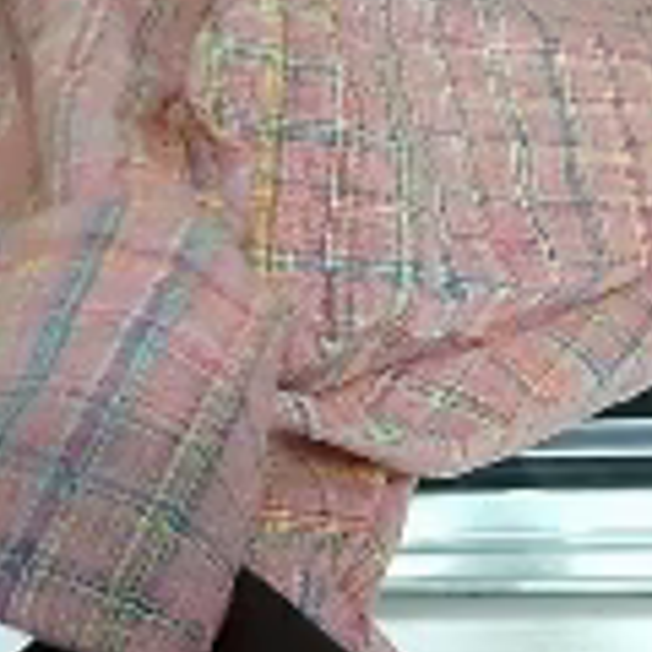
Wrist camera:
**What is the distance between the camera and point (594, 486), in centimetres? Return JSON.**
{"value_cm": 43.7}

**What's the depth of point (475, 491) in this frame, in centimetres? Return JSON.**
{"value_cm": 43.6}

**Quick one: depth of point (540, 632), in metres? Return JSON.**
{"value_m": 0.447}

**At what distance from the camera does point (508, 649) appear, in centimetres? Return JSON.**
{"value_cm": 44.8}

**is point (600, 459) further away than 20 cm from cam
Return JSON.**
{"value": true}

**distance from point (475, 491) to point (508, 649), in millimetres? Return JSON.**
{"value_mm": 61}

